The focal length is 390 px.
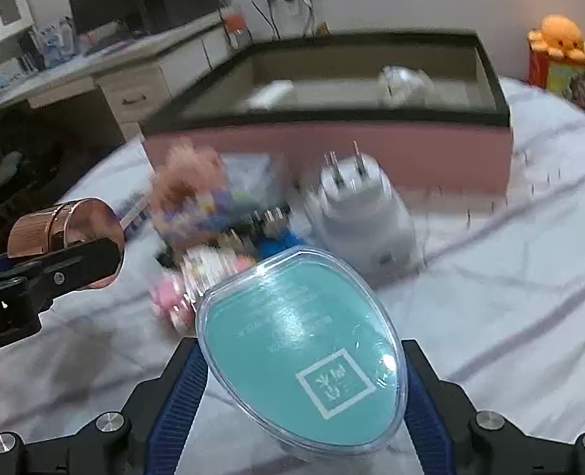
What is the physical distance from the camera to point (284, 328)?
106 millimetres

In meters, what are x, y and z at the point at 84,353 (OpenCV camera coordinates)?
(-0.120, 0.066, 0.194)

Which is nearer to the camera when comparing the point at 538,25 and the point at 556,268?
the point at 556,268

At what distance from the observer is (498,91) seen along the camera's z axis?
0.757 ft

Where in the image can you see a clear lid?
[304,353]

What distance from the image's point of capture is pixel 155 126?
293 millimetres

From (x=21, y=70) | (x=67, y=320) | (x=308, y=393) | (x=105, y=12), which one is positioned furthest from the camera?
(x=21, y=70)

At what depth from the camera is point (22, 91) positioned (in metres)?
1.409

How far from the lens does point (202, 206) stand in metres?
0.209

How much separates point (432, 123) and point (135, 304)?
0.691 feet

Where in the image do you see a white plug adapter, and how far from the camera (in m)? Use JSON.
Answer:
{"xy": [364, 215], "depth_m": 0.187}

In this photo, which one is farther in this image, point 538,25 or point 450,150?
point 538,25

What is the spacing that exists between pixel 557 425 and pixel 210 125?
279 millimetres

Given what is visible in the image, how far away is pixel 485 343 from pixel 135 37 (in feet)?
5.209

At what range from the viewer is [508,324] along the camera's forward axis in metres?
0.157

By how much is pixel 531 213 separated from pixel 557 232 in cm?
2.3

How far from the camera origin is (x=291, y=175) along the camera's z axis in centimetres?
27.9

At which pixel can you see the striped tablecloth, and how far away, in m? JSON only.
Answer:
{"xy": [555, 291], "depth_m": 0.163}

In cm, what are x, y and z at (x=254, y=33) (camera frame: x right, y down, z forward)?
(-15.4, -83.3, 141.9)

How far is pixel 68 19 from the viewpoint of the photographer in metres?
1.651
